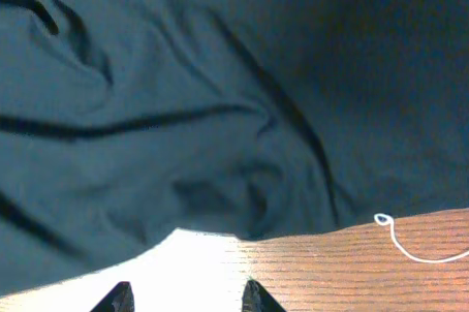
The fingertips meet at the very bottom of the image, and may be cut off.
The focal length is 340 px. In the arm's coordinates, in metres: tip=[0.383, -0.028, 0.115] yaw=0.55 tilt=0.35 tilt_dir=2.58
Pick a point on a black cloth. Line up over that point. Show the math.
Black cloth: at (82, 125)
Where the gripper would land: (220, 216)
Gap right in the picture ≈ -0.095 m
Gap up in the picture ≈ 0.059 m
Picture right, in the arm's axes = (cos(yaw), sin(yaw)) = (cos(0.55), sin(0.55)) = (0.853, 0.523)
Picture up, in the arm's axes = (-sin(yaw), cos(yaw)) = (-0.523, 0.853)
Move = gap right * picture right + gap up * picture up = -0.095 * (0.853, 0.523) + 0.059 * (-0.523, 0.853) = (-0.112, 0.001) m
Target = tip + move = (0.383, -0.028) + (-0.112, 0.001) = (0.271, -0.027) m
Distance to move = sqrt((-0.112)^2 + 0.001^2) = 0.112 m
Lined up before moving (within 0.02 m)? 0.112 >= 0.02, so no
